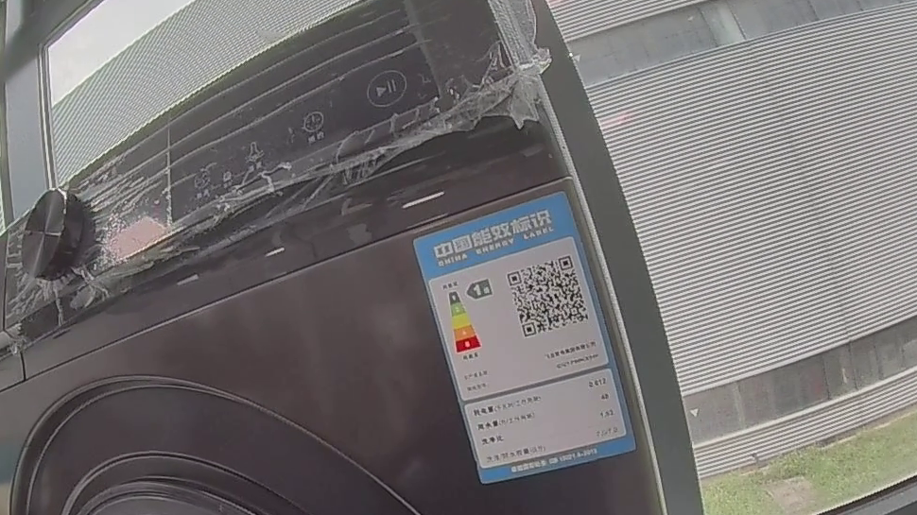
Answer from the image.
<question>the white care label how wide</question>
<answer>approx. 6.6 cm</answer>
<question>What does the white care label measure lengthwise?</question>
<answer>approx. 10.9 cm</answer>
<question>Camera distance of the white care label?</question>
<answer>approx. 19.8 cm</answer>
